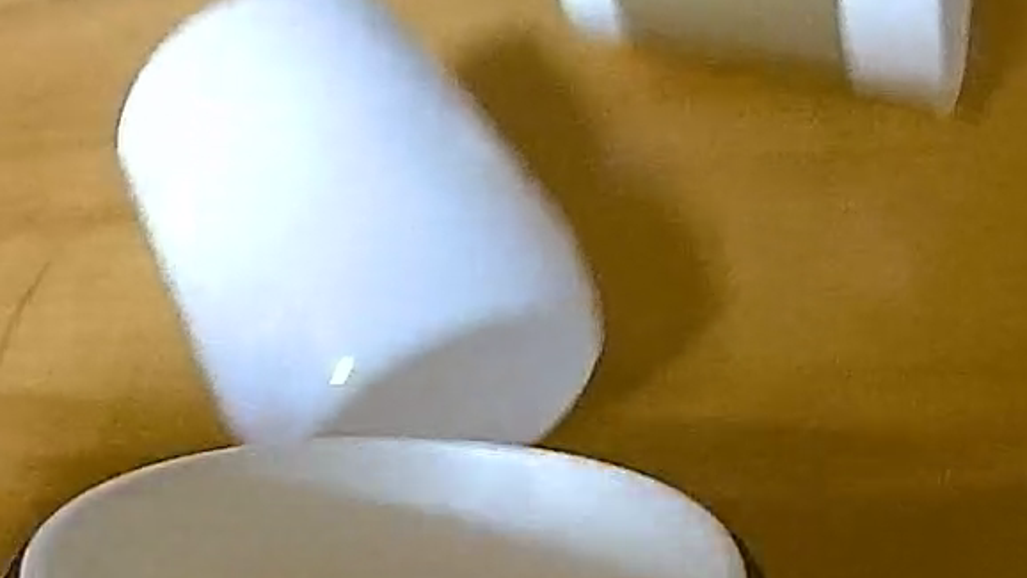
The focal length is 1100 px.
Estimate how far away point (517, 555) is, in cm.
11.1
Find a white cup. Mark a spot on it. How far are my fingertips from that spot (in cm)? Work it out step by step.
Where the fingertips would meet: pixel (396, 575), depth ≈ 12.9 cm
White cup: pixel (354, 210), depth ≈ 17.2 cm
Ahead = object depth - fingertip depth = 17.2 - 12.9 = 4.3 cm
Right of the fingertips ≈ -0.6 cm
Down from the fingertips ≈ -4.6 cm
Total distance = √(ahead² + right² + down²) = √(4.3² + (-0.6)² + (-4.6)²) = 6.3 cm
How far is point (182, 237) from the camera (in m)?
0.19
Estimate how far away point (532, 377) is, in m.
0.17
